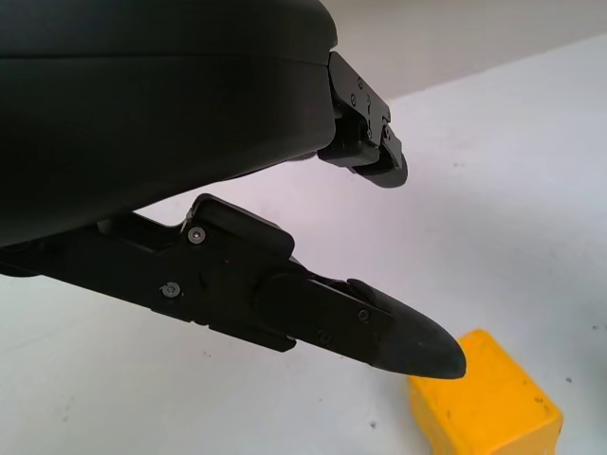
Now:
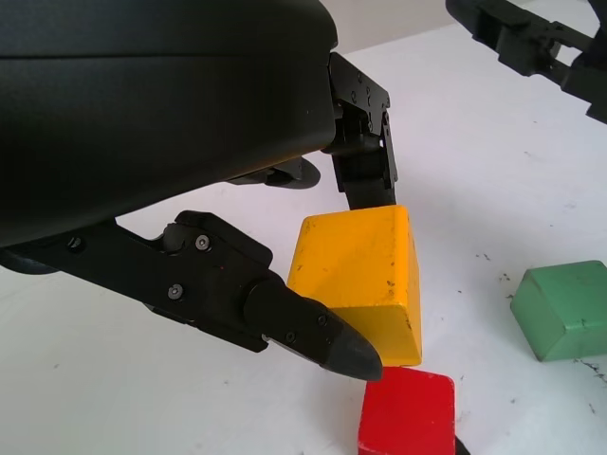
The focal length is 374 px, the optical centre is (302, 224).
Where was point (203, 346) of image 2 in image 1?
[210, 410]
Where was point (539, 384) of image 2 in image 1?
out of view
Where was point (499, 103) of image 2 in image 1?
[603, 131]
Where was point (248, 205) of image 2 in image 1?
hidden
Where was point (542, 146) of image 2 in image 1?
out of view
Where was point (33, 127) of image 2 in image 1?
on the gripper
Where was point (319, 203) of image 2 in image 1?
[367, 246]
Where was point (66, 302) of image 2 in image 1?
[85, 341]
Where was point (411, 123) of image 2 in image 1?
[484, 157]
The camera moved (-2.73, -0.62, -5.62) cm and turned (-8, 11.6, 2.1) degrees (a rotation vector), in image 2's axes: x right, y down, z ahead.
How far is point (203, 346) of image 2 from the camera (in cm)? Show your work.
In image 1: (210, 410)
Lens distortion: small
Without the rotation = (210, 410) rotated by (8, -11.6, -2.1) degrees = (139, 364)
Shift in x = 139 − 203 = -64 px
Pixels from centre = 139 − 302 = -163 px
Depth = (focal length × move right − pixels from centre × move ahead) ÷ shift = (374 × (-2.73) − (-163) × (-5.62)) ÷ (-64) = (-1021.02 − 916.06) ÷ (-64) = -1937.08 ÷ (-64) = 30.3 cm
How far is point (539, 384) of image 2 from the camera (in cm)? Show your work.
In image 1: out of view, so can't triangulate
Depth by eye ≈ 24.8 cm
